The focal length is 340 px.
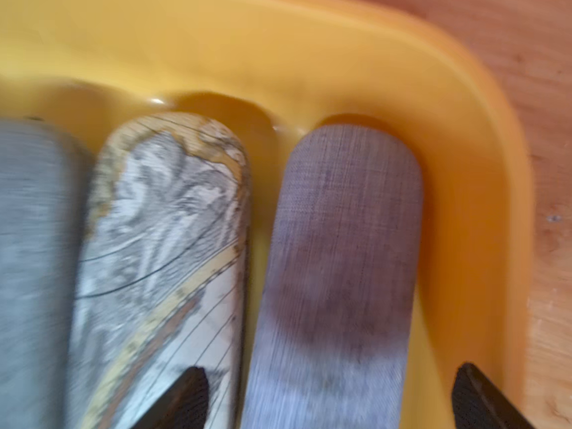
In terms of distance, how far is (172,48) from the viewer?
13.7 cm

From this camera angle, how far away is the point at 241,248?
13.6 centimetres

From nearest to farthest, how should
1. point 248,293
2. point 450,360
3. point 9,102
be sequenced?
point 450,360
point 248,293
point 9,102

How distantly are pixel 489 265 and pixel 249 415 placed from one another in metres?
0.101

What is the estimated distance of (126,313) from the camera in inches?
5.19

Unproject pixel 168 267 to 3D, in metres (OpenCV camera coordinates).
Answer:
(-0.042, 0.018, 0.132)

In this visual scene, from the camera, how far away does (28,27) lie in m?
0.148

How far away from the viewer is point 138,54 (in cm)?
14.7

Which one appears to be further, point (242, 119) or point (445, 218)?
point (242, 119)

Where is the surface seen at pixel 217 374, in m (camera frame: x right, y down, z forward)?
(-0.024, 0.054, 0.131)

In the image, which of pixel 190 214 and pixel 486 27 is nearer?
pixel 190 214

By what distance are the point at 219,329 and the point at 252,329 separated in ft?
0.073

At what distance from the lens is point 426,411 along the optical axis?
5.24 inches

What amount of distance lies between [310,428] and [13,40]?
0.634ft

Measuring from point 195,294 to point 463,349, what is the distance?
0.319 feet

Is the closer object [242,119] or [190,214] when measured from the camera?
[190,214]

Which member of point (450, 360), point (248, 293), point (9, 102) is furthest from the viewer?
point (9, 102)

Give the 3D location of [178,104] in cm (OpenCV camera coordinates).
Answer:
(-5.0, -5.0, 16.8)

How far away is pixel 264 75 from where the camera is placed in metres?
0.140

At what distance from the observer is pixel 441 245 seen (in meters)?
0.130

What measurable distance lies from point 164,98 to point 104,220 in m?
0.064

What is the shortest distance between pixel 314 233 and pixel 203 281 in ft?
0.145

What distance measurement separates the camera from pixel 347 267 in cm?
12.8
